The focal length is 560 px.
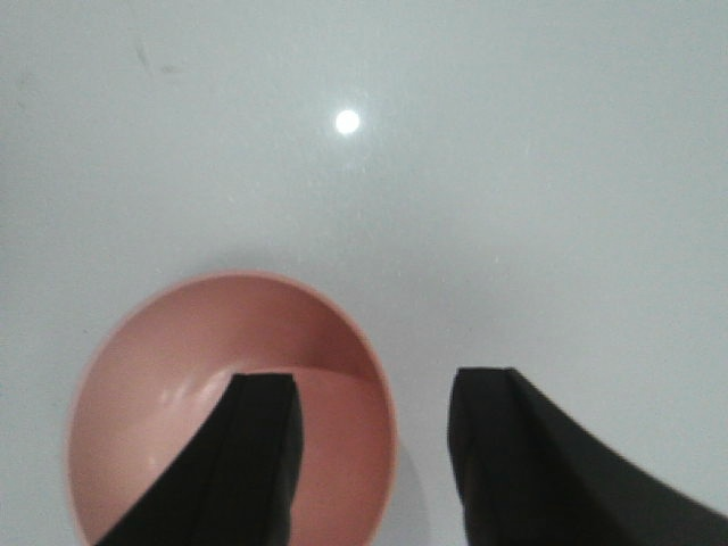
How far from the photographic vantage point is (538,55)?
0.308 metres

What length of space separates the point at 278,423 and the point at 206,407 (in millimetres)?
172

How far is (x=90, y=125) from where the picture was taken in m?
0.327

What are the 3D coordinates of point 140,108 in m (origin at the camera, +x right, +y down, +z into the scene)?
(-0.128, -0.088, 0.326)

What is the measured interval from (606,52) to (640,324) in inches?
5.79

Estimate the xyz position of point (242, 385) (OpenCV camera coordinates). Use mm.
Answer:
(-23, 24, 107)

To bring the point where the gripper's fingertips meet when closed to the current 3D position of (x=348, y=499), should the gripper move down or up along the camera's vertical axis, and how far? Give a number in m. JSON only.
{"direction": "down", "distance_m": 0.068}

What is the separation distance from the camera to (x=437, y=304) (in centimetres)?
27.2

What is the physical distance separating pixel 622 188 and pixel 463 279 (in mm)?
94

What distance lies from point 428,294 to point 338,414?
0.071 metres

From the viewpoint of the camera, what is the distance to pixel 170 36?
336 mm

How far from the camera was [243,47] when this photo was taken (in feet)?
1.081

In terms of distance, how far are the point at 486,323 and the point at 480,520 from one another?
18.5 cm

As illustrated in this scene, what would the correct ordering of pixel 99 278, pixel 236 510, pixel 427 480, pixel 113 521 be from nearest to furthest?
pixel 236 510
pixel 113 521
pixel 427 480
pixel 99 278

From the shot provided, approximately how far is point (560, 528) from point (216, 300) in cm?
18.6

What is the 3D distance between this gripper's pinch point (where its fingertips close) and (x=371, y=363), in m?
0.107

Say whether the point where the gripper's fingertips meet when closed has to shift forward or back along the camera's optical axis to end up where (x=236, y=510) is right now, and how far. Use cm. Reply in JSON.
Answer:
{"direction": "back", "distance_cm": 3.6}

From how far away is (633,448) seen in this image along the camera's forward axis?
25.3 centimetres

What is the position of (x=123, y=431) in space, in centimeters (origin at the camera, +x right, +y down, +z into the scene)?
(-10.3, 7.5, 24.6)

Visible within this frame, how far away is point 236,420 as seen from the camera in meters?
0.095

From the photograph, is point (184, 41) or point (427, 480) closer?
point (427, 480)

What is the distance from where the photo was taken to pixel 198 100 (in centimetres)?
32.4

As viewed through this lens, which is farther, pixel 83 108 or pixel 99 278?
pixel 83 108

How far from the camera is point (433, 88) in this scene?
0.310m

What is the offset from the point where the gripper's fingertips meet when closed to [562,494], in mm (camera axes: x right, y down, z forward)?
(25, 0, -39)

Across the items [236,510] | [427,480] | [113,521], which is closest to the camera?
[236,510]

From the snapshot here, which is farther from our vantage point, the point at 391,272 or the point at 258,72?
the point at 258,72
